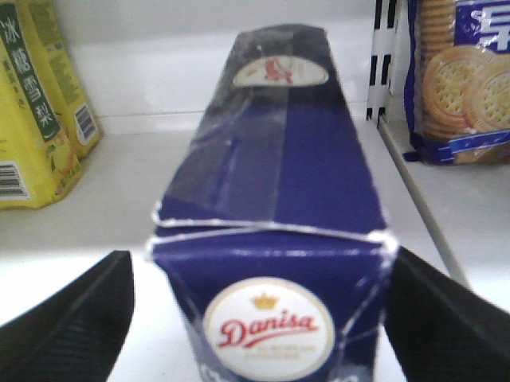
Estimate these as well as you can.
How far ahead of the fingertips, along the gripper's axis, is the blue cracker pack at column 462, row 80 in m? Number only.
0.161

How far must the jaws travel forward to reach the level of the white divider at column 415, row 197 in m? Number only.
0.145

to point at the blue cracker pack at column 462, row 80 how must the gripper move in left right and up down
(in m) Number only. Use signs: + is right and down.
[+0.137, -0.037]

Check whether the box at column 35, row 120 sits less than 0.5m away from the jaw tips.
yes

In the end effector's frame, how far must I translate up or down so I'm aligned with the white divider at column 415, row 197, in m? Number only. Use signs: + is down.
+0.039

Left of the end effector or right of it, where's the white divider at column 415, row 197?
right

